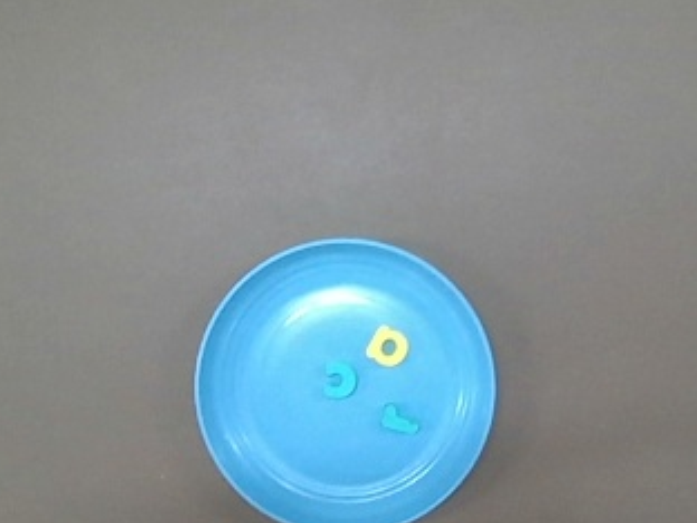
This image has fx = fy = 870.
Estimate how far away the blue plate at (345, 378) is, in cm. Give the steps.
Physical span ≈ 19.8 cm
Opposite edges: (195, 387), (494, 387)
Span in pixels = 494 - 195 = 299 px
Depth = focal length × physical span / span in pixels = 870 × 19.8 / 299 = 57.6 cm
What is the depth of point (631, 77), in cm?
58.2
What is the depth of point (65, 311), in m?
0.590
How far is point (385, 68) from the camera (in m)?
0.581
